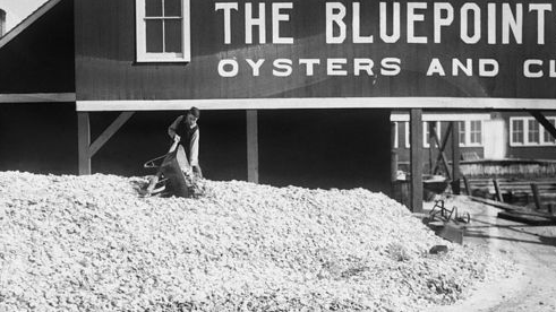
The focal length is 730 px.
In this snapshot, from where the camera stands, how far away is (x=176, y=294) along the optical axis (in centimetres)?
1052

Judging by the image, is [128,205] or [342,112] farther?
[342,112]

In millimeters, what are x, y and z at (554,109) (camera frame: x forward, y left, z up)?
(19507, -7253, 1232)

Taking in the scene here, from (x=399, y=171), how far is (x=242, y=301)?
24.3 meters

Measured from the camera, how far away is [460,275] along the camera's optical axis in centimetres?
1402

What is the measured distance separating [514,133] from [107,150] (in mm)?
35441

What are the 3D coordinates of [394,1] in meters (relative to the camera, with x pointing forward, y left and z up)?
(19.00, -3.00, 3.97)

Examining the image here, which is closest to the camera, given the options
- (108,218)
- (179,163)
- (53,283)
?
(53,283)

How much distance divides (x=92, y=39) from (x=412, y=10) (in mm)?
8223

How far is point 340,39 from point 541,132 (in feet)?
113

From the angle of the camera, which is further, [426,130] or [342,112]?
[426,130]

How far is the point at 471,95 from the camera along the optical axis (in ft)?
63.1

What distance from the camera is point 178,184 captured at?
1510 centimetres

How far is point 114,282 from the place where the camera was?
1061cm

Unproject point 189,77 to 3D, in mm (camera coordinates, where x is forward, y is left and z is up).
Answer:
(18465, 2231, 1987)

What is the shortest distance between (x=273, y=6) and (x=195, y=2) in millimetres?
1981

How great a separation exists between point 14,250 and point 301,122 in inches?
447

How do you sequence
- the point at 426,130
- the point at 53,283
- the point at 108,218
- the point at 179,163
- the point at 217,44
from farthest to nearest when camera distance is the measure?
the point at 426,130
the point at 217,44
the point at 179,163
the point at 108,218
the point at 53,283

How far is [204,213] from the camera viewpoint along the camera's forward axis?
14.3 meters

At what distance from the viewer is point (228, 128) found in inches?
810

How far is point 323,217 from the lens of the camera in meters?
16.0

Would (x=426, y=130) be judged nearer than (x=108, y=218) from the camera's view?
No

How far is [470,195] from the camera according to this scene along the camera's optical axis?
96.1 feet
